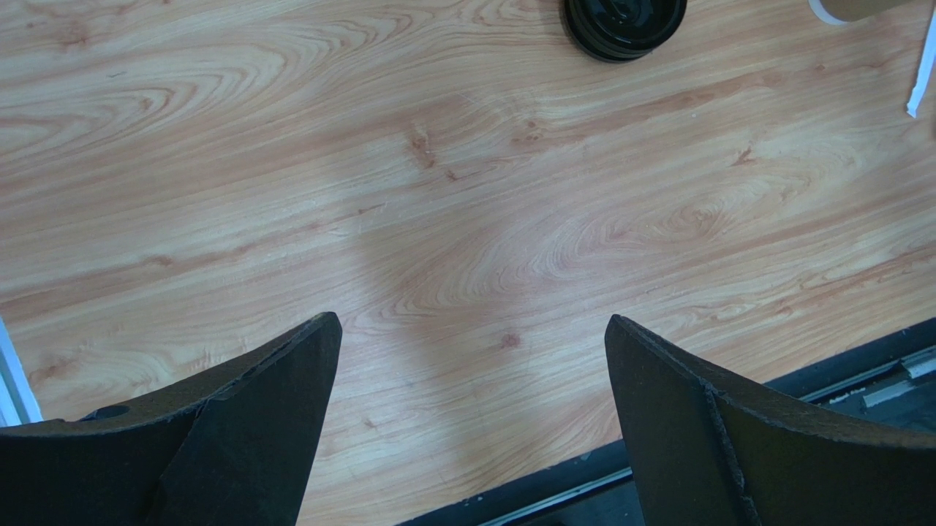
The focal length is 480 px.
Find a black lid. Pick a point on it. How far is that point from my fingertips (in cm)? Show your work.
Where the fingertips would meet: at (472, 328), depth: about 14.9 cm
Black lid: at (619, 28), depth: about 36.7 cm
Forward = object depth - fingertip depth = 36.7 - 14.9 = 21.8 cm
Right of the fingertips: about 11.3 cm
Down from the fingertips: about -20.5 cm
Total distance = sqrt(forward^2 + right^2 + down^2) = sqrt(21.8^2 + 11.3^2 + (-20.5)^2) = 32.0 cm
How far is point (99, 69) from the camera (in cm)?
33.8
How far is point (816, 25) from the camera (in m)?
0.424
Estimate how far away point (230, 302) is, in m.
0.359
